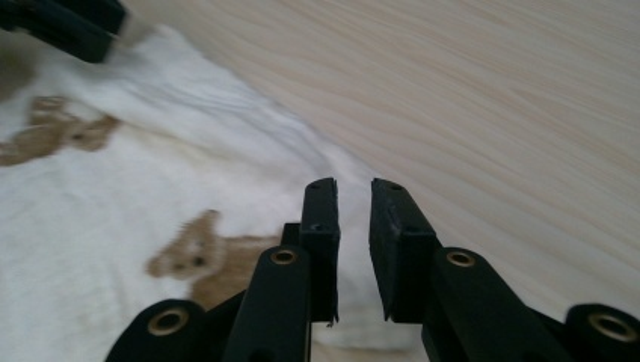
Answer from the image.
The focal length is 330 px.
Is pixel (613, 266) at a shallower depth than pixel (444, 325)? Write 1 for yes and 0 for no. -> 0
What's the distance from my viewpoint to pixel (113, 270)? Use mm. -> 160 millimeters
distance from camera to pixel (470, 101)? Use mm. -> 198 millimeters
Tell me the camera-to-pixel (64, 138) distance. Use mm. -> 209 millimeters
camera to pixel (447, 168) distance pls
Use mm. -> 175 millimeters
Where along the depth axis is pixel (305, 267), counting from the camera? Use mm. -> 67 millimeters
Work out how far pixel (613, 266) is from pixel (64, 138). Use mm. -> 307 millimeters
